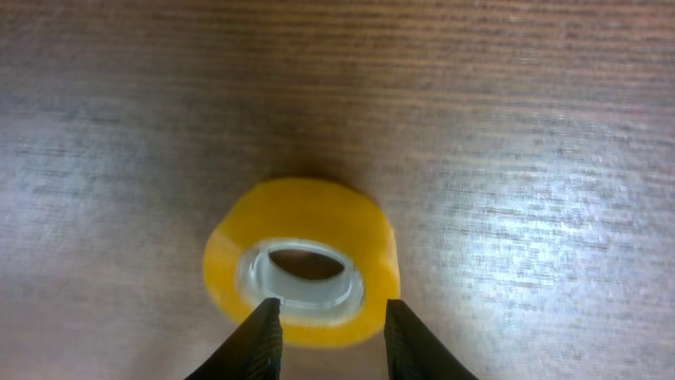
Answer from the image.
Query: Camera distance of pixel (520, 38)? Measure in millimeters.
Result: about 84 millimeters
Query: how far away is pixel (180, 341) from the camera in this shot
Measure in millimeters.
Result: about 143 millimeters
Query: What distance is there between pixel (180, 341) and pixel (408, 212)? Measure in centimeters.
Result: about 11.1 centimeters
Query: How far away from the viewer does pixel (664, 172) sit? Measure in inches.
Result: about 3.7 inches
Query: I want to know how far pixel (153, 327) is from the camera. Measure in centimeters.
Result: about 14.1 centimeters
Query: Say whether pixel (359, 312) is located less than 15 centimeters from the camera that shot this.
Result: yes
